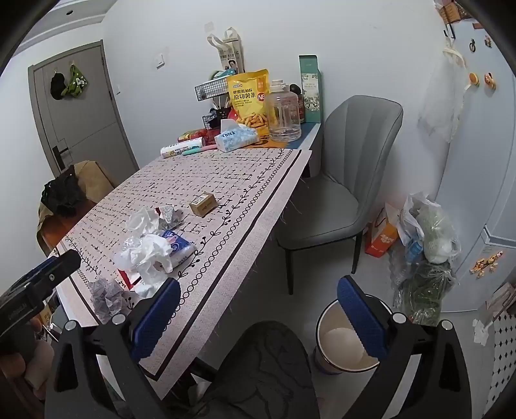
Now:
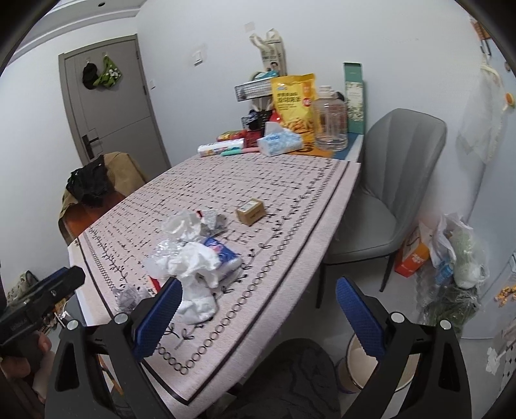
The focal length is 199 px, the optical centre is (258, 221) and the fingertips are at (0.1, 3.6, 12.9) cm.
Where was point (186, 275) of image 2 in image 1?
[144, 261]
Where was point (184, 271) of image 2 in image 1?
[142, 259]
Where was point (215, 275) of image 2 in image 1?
[169, 261]
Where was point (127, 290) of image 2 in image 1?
[98, 281]
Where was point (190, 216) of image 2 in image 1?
[148, 212]
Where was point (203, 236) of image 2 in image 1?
[161, 230]
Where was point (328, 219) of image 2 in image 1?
[275, 204]
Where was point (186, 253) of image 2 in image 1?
[146, 244]
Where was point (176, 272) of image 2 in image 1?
[137, 261]
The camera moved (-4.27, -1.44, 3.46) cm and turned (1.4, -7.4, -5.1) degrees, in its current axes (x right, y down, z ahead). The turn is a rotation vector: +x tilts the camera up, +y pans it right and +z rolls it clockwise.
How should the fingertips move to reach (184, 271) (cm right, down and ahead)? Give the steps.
Same point in image 1: (142, 259)
Lens distortion: large, but it has little effect on this depth
Without the rotation = (142, 259) rotated by (-1.4, 7.4, 5.1) degrees = (171, 253)
Disparity in y = 253 - 271 = -18 px
Pixels from centre = 253 - 221 = 32 px
Depth = (focal length * move down - pixels from centre * move ahead) / disparity = (199 * (-1.44) - 32 * 3.46) / (-18) = (-286.56 - 110.72) / (-18) = -397.28 / (-18) = 22.1 cm
Right of the camera: about -8.8 cm
Down from the camera: about 6.0 cm
From the fingertips = (right, down, depth) - fingertips = (-8.8, 6.0, 22.1) - (0.1, 3.6, 12.9) = (-8.9, 2.4, 9.2) cm
Between the fingers? no
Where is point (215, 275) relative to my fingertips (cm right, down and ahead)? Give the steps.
Same point in image 1: (169, 261)
Lens distortion: too large to triangulate
Estimated depth: about 24.1 cm
Right of the camera: about -5.4 cm
Down from the camera: about 6.9 cm
From the fingertips = (right, down, depth) - fingertips = (-5.4, 6.9, 24.1) - (0.1, 3.6, 12.9) = (-5.5, 3.3, 11.2) cm
Between the fingers? no
